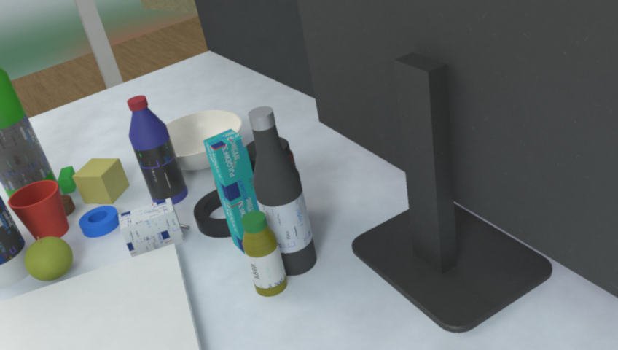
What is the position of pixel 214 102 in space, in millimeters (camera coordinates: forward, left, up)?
(1337, 213, 164)

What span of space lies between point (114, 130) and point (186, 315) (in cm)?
68.6

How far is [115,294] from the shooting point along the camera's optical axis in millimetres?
792

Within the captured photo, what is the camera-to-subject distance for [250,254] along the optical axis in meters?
0.734

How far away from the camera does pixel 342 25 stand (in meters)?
0.751

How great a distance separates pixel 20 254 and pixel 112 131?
46.7 cm

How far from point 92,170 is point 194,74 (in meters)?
0.557

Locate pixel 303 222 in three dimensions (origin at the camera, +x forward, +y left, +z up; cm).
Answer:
(76.2, 0.7, -6.1)

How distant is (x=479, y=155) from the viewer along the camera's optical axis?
0.619 meters

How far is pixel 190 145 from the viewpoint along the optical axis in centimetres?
115.3

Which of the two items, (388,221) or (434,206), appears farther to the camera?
(388,221)

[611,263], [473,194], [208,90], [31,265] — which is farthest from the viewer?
[208,90]

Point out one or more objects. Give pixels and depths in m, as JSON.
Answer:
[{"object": "box", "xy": [232, 179], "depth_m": 0.788}, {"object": "bottle", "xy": [155, 153], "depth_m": 0.944}, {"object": "cup", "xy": [42, 212], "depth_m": 0.929}]

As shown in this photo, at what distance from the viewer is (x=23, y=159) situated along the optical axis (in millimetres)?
1034

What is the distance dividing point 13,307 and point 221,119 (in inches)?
20.00

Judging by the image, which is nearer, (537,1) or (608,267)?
(537,1)

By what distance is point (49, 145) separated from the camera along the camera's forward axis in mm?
1290

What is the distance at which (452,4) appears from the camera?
1.848 ft
